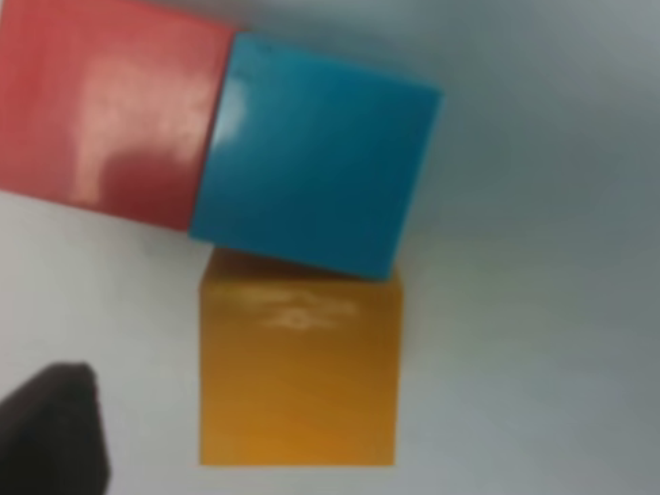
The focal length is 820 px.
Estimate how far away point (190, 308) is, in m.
0.212
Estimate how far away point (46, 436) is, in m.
0.101
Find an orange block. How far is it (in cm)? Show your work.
Pixel: (298, 339)
Edges: (201, 357), (399, 357)
Apparent size = 399 - 201 = 198 px
Actual size ≈ 3.9 cm
Distance = focal length · actual size / apparent size = 820 · 3.9 / 198 = 16.2 cm
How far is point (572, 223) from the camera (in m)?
0.213
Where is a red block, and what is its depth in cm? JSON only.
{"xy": [106, 82], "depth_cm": 14.9}
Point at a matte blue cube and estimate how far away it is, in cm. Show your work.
Pixel: (320, 139)
Edges: (213, 133), (412, 190)
Apparent size = √((412 - 213)² + (190 - 133)²) = 207 px
Actual size ≈ 3.8 cm
Distance = focal length · actual size / apparent size = 820 · 3.8 / 207 = 15.1 cm
